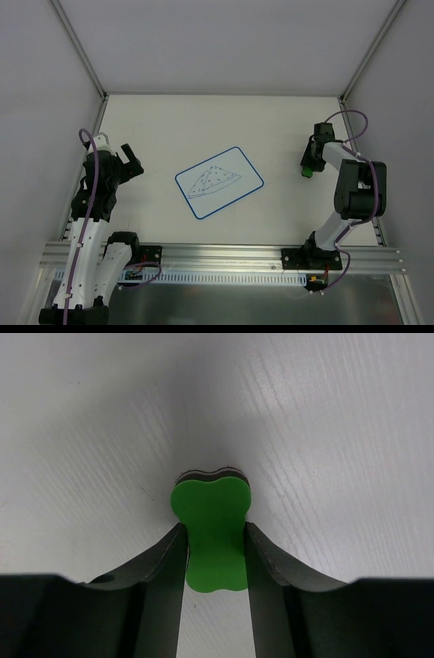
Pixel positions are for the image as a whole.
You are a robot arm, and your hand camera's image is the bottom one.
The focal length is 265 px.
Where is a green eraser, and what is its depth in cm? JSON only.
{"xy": [211, 512], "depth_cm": 13.4}
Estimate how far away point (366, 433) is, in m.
0.132
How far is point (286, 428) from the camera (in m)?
0.131
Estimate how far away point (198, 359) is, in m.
0.118
